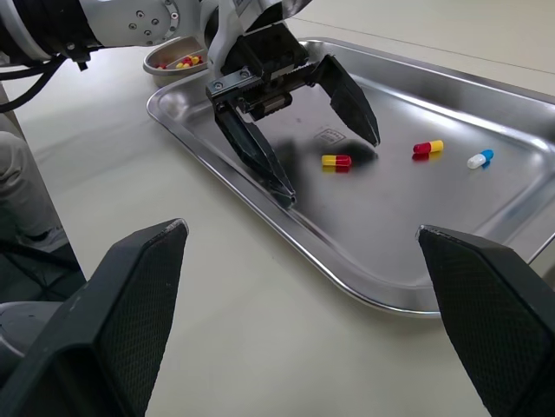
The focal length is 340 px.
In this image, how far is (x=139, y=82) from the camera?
39.7 cm

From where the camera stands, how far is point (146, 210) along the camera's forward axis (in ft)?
0.746

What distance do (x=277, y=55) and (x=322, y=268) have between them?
150 mm

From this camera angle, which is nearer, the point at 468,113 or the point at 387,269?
the point at 387,269

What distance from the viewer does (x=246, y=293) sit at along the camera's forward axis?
169mm

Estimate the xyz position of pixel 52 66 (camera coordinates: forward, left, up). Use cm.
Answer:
(27.5, 18.3, 12.0)

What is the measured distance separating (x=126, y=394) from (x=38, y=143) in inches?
13.37

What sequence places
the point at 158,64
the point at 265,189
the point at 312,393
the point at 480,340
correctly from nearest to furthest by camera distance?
the point at 480,340 → the point at 312,393 → the point at 265,189 → the point at 158,64

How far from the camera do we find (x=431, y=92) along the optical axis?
0.280m

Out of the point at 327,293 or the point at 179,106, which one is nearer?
the point at 327,293

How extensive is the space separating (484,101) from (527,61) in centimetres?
10.8

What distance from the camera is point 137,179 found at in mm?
256

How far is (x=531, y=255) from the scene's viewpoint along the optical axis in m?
0.144

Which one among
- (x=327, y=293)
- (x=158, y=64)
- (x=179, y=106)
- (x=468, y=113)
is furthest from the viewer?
(x=158, y=64)

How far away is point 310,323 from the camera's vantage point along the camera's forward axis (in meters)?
0.153

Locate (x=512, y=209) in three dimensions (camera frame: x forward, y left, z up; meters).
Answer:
(0.183, -0.132, 0.001)

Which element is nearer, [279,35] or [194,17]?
[279,35]

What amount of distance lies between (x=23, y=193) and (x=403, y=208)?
116.3 centimetres

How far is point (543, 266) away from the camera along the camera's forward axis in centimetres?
15.1

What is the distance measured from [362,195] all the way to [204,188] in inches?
4.24

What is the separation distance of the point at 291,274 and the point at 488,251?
109 mm

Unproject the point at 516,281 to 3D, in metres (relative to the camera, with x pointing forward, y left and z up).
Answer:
(0.065, -0.048, -0.014)

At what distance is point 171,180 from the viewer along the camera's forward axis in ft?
0.814
